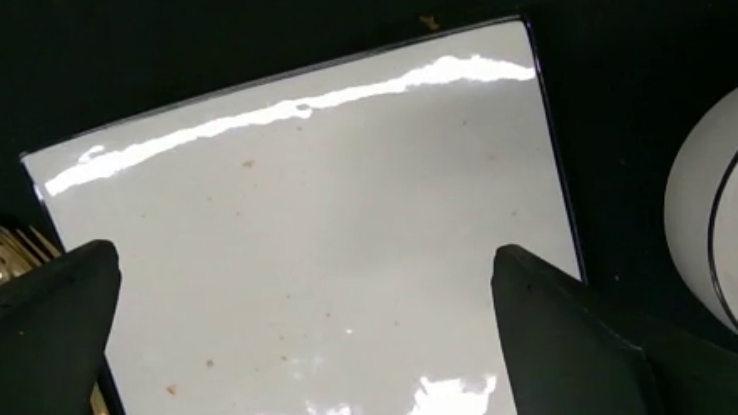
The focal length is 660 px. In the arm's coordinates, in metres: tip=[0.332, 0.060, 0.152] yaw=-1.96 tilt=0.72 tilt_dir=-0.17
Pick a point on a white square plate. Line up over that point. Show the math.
White square plate: pixel (307, 225)
Spot straight below the gripper: (372, 171)
Error right in the image ≈ -0.028 m
Error up in the image ≈ -0.024 m
Image right, in the arm's axes = (cos(yaw), sin(yaw)) = (cos(-1.96), sin(-1.96)) = (-0.379, -0.925)
Image up, in the arm's axes = (-sin(yaw), cos(yaw)) = (0.925, -0.379)
Move = error right · image right + error up · image up = -0.028 · (-0.379, -0.925) + (-0.024) · (0.925, -0.379) = (-0.012, 0.035) m
Target = tip + move = (0.332, 0.060) + (-0.012, 0.035) = (0.320, 0.095) m
Distance to move = √((-0.012)² + 0.035²) = 0.037 m
Lined up before the move (within 0.02 m)? 0.037 ≥ 0.02, so no
